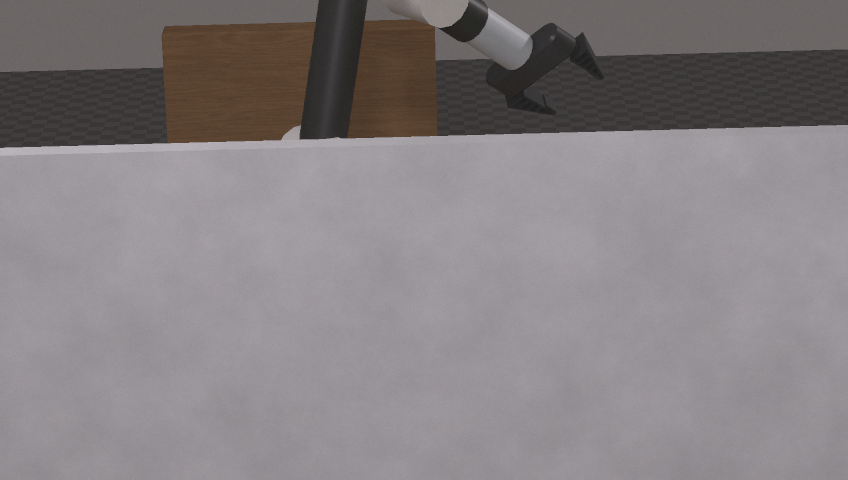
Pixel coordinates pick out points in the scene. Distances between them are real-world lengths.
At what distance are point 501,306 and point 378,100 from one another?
3090 mm

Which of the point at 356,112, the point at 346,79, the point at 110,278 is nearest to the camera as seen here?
the point at 110,278

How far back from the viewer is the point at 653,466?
2.04 metres

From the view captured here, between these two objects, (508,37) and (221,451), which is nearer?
(221,451)

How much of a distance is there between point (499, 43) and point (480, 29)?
0.03 meters

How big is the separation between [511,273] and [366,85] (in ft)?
10.14

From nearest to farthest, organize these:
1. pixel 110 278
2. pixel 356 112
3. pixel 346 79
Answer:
1. pixel 110 278
2. pixel 346 79
3. pixel 356 112

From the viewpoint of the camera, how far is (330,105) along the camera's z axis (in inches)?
103.12

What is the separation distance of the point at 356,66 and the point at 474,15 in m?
0.15

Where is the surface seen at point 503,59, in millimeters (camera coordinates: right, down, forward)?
(83, -188, 2745)

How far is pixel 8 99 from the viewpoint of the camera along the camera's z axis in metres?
6.86

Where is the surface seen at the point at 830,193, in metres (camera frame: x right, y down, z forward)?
(0.303, -0.035, 1.966)

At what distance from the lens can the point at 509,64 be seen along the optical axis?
108.36 inches

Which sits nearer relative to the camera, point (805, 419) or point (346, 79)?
point (805, 419)

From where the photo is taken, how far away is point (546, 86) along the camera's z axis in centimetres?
685.7

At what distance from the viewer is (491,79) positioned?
2.79 metres

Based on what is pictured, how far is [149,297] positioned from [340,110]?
67.3 centimetres

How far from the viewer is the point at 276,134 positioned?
200.06 inches

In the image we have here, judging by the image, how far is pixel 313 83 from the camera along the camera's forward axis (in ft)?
8.60

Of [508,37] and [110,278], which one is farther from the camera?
[508,37]

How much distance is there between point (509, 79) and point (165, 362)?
2.850 ft

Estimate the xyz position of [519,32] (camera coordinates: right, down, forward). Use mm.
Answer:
(99, -216, 2746)

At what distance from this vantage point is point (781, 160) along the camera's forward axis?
1957mm
